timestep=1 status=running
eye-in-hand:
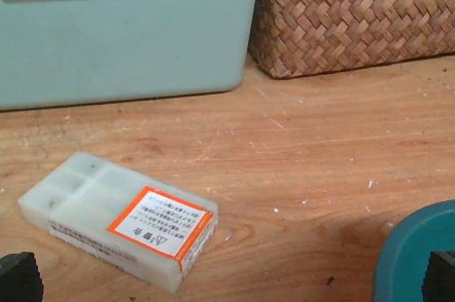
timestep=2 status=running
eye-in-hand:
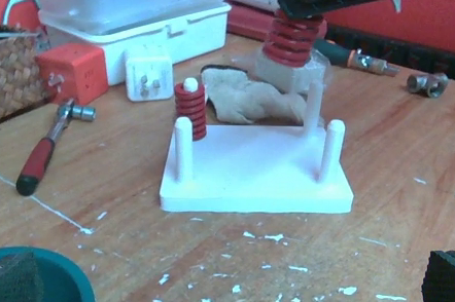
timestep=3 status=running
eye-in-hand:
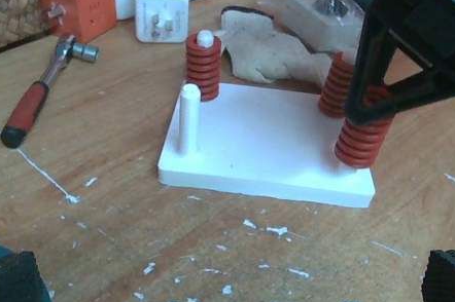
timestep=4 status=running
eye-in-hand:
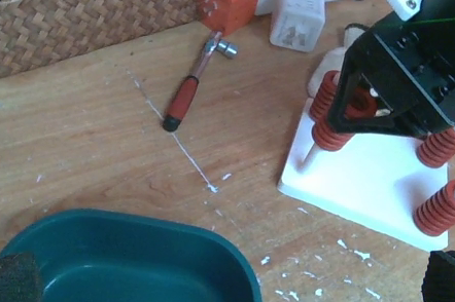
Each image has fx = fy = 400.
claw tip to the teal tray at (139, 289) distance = 231 mm
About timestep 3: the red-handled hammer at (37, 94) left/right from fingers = 164 mm left
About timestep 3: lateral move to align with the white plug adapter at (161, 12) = 76 mm left
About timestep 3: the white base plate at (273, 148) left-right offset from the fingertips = 32 mm right
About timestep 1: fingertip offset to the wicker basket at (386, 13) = 124 mm right, then 17 mm up, then 261 mm forward
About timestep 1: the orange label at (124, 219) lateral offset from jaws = 55 mm left
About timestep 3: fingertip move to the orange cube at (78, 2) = 156 mm left, then 14 mm up, then 348 mm forward
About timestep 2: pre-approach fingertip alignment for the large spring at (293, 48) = 36 mm right, then 13 mm up
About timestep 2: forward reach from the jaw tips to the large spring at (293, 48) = 162 mm
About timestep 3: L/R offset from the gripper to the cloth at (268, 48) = 36 mm right
